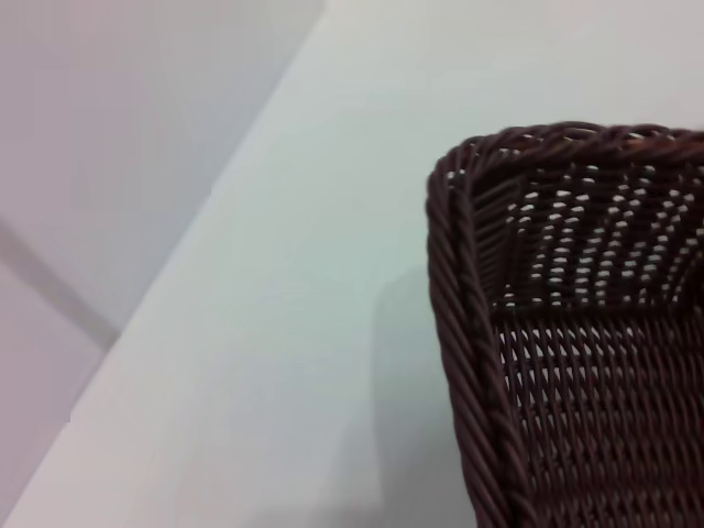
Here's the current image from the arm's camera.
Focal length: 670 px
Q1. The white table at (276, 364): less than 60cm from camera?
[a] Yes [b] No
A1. a

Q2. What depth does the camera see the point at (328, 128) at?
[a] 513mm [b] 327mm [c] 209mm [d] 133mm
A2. a

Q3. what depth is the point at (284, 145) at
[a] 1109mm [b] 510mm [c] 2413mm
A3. b

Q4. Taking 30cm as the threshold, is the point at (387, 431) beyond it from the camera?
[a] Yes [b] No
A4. a

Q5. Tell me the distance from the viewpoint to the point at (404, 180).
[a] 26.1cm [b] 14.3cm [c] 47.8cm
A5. c

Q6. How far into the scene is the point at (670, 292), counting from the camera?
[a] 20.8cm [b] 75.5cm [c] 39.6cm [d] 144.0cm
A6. c

